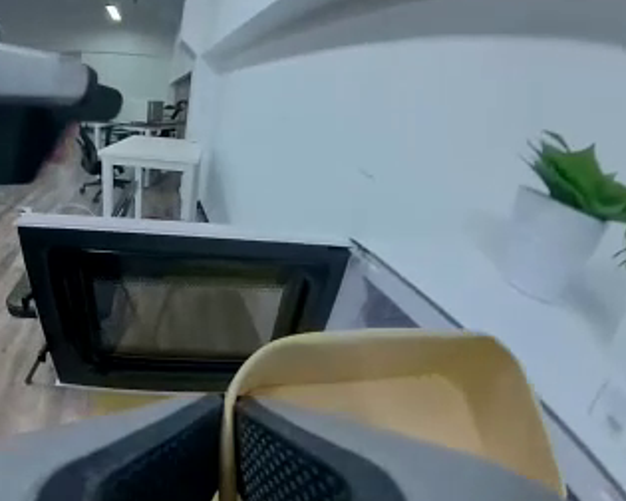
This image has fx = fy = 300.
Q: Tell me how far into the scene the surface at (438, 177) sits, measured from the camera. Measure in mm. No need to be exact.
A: Roughly 621 mm.
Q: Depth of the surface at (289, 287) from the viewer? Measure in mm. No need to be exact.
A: 336 mm from the camera.
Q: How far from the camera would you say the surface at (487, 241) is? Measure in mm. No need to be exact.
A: About 531 mm.
